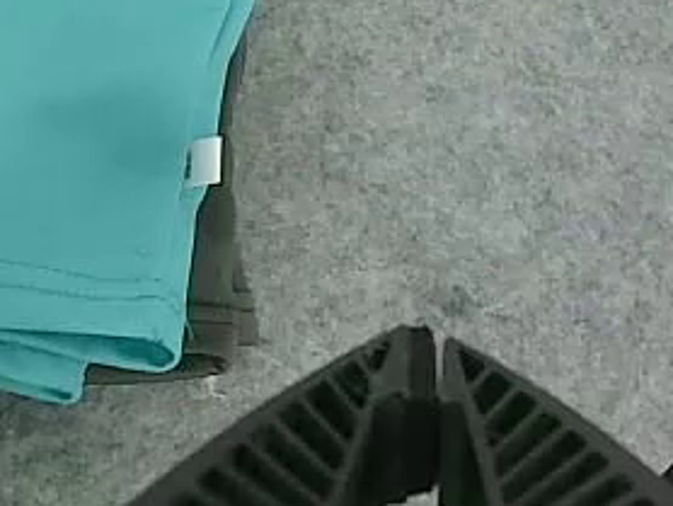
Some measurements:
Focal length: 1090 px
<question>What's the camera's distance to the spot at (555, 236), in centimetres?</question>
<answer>43.4 centimetres</answer>
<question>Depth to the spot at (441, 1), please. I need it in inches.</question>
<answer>17.7 inches</answer>
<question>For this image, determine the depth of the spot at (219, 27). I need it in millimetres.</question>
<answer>334 millimetres</answer>
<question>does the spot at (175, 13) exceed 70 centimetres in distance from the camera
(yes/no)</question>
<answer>no</answer>
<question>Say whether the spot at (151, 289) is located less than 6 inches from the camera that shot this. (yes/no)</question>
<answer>no</answer>
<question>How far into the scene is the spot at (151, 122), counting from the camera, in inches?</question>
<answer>12.7 inches</answer>
